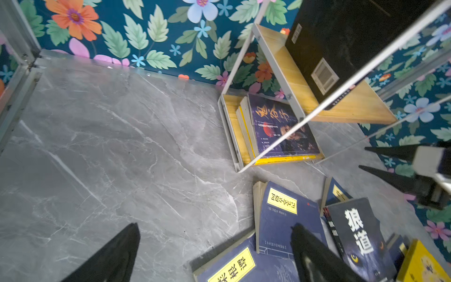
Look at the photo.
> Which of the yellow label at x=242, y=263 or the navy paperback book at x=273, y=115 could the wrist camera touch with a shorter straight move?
The yellow label.
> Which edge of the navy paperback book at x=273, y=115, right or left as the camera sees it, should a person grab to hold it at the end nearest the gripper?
Left.
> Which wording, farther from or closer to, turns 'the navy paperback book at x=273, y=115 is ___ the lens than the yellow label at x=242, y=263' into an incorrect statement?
Closer to.
